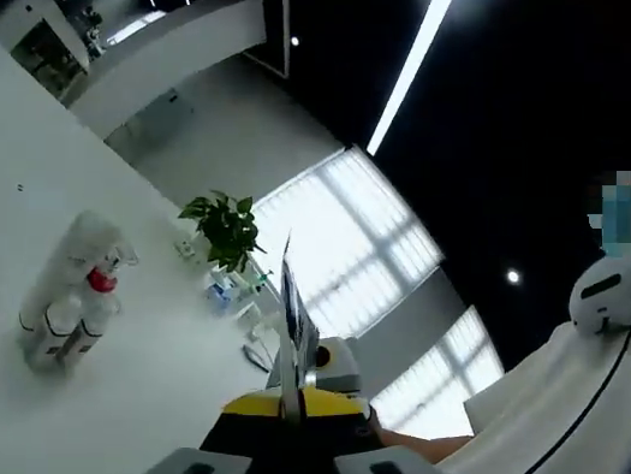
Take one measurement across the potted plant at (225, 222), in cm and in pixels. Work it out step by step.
Physical size: about 31.4 cm
Edges: (210, 198), (247, 256)
Size in pixels = sqrt((247 - 210)^2 + (256 - 198)^2) = 69 px
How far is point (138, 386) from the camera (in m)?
0.31
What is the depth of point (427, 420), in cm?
234.0
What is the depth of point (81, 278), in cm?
17.7
